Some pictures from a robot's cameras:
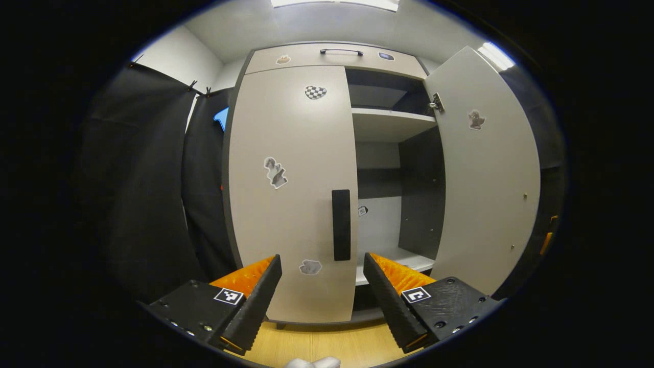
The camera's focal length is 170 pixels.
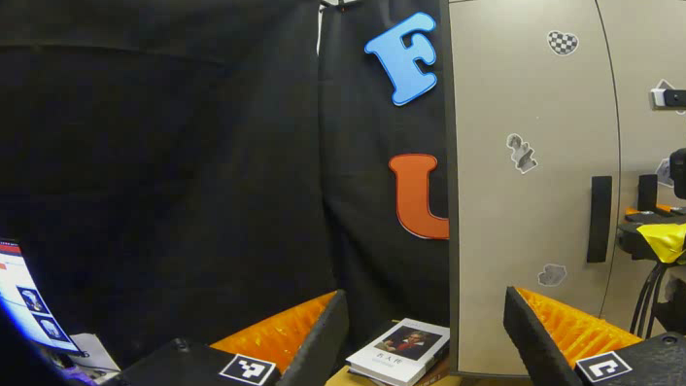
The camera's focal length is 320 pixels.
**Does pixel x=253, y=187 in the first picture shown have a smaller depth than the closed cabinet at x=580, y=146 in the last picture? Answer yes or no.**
Yes

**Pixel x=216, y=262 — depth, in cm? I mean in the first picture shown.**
68.6 centimetres

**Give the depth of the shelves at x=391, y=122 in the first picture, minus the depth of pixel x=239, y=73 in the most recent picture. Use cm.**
-45.1 centimetres

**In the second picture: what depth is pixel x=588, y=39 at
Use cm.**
28.6 centimetres

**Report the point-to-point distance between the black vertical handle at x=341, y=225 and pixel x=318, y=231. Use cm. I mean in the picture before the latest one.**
5.0 centimetres

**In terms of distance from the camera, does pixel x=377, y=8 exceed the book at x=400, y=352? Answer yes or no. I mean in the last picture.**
Yes

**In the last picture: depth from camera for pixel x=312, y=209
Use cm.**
100.7 centimetres

